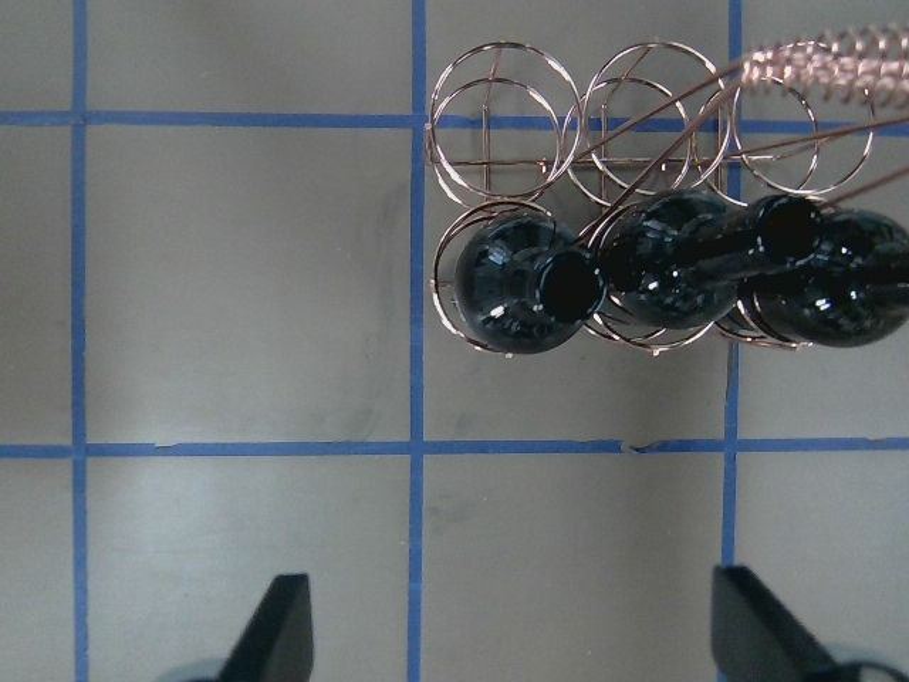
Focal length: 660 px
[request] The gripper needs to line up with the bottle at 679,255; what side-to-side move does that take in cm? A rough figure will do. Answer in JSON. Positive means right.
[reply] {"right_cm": 9}
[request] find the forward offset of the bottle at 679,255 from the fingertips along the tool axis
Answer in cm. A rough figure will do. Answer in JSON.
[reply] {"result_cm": 15}
